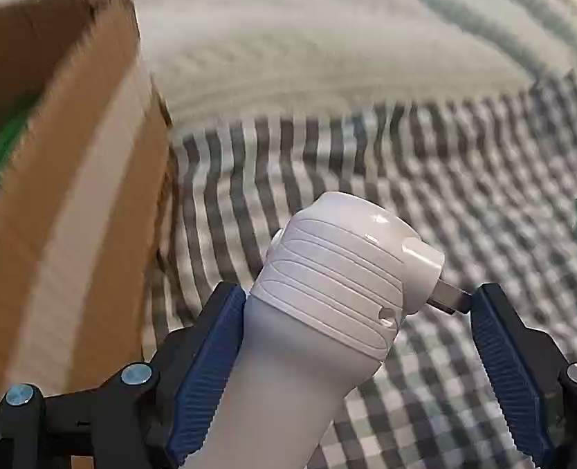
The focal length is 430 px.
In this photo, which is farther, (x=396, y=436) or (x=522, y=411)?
(x=396, y=436)

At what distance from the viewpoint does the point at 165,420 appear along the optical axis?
70 millimetres

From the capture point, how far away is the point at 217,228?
10.69 inches

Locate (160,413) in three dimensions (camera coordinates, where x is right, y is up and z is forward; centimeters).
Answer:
(-2.4, -3.3, 7.1)

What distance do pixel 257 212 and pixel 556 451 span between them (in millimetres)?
233

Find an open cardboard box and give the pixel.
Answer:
(49, 192)

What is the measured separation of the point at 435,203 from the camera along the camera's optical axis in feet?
0.977

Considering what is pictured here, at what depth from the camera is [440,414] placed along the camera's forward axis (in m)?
0.197

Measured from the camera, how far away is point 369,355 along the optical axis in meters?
0.094

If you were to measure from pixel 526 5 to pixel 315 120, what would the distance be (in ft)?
1.078

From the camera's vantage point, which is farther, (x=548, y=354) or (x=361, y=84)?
(x=361, y=84)

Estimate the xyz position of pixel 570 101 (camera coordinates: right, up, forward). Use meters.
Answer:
(0.247, 0.114, 0.303)

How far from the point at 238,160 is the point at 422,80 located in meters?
0.165

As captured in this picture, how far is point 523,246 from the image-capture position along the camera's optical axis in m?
0.270

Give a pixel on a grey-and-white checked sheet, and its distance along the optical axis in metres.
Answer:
(443,158), 0.316 metres

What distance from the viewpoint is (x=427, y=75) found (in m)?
0.323

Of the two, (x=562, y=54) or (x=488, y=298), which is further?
(x=562, y=54)

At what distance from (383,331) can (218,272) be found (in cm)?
17.4

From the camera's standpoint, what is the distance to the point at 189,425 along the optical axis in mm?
74
